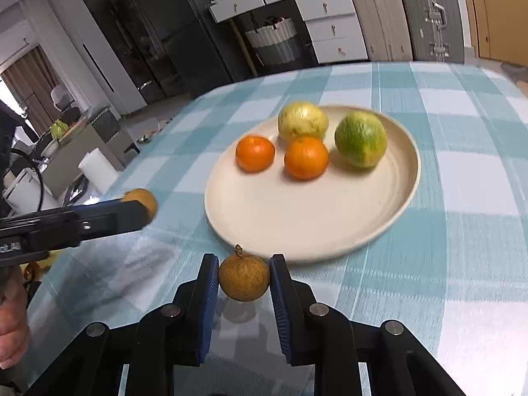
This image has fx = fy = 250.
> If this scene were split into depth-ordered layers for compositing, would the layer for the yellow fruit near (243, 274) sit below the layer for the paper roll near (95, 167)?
no
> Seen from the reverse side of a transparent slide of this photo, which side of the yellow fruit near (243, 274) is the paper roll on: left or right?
right
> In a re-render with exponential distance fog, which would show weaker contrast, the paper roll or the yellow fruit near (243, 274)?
the paper roll
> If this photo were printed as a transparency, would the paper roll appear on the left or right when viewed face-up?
left
